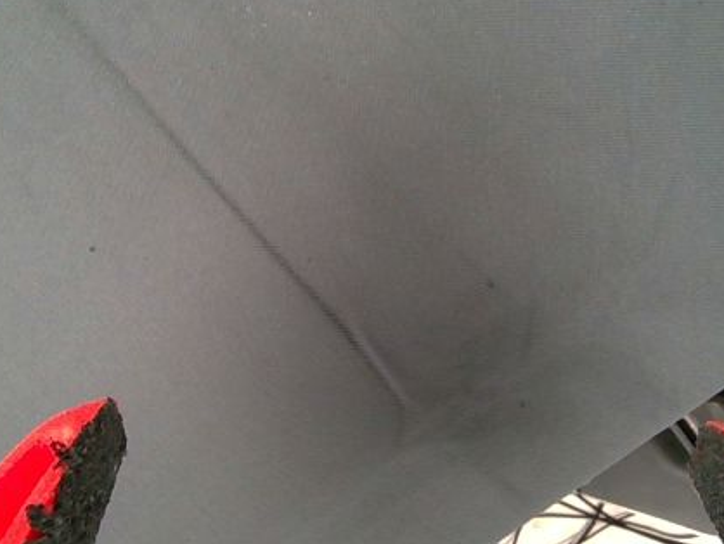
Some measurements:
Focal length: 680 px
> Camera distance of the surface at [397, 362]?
22.0 cm
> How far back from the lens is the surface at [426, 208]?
20.9 cm
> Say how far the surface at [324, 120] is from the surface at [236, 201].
3.6 cm
